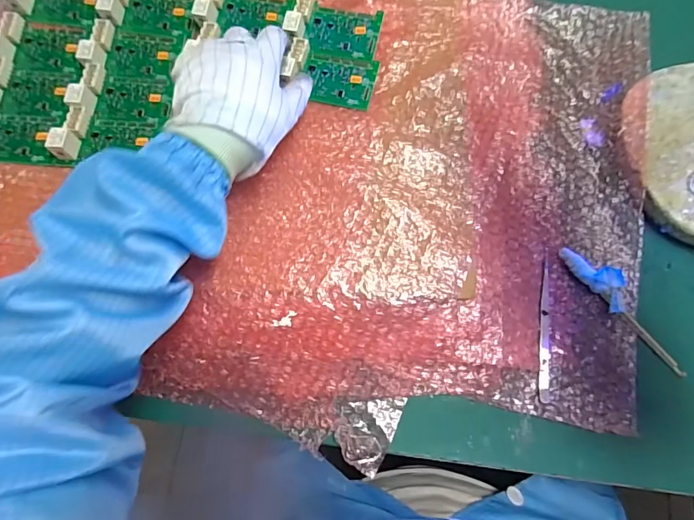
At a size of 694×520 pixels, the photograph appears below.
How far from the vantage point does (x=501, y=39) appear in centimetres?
45.9

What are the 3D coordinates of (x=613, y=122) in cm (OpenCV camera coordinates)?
(27.1, -14.0, 43.2)

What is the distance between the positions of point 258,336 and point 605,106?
0.421 m

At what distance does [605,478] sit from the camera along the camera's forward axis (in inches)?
13.62

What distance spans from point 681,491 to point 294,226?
388mm

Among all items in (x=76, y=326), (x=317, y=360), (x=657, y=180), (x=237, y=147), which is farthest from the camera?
(x=657, y=180)

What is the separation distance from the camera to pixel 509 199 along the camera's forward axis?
0.414 metres

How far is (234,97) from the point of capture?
0.324 meters

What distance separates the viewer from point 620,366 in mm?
374

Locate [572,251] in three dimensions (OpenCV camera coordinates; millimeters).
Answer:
(214, -8, 403)

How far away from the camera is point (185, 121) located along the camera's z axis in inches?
12.36

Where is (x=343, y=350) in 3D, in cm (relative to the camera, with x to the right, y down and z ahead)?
(-0.3, 7.7, 36.4)

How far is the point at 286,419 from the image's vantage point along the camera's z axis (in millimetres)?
367

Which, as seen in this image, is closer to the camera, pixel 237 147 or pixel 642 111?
pixel 237 147

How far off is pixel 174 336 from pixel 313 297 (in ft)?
0.399

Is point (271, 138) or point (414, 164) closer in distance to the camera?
point (271, 138)

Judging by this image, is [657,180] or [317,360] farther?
[657,180]

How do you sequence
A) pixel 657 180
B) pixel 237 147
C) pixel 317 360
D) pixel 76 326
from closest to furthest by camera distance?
pixel 76 326 < pixel 237 147 < pixel 317 360 < pixel 657 180

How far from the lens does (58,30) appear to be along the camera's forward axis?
0.468 m

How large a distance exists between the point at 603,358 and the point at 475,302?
0.417 feet

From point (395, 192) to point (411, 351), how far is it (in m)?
0.143

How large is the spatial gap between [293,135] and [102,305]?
233mm

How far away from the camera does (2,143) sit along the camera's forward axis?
0.421 m
